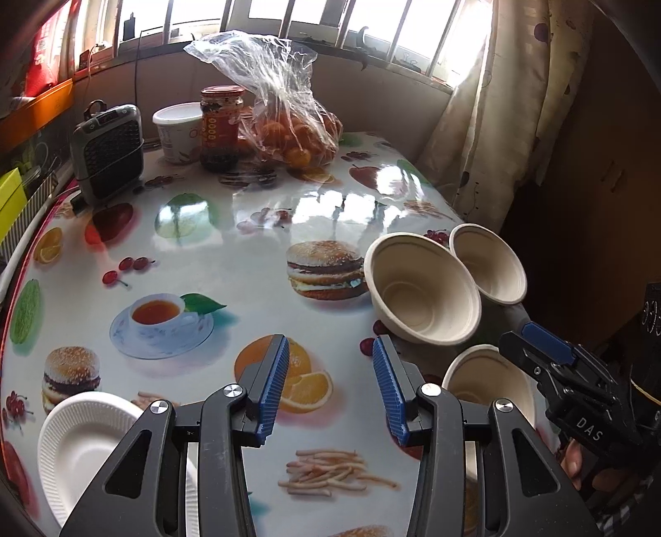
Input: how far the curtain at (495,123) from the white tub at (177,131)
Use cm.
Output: ~62.8 cm
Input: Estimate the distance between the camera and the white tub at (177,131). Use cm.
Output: ~29.8 cm
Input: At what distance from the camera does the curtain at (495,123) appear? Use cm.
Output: ~39.9 cm
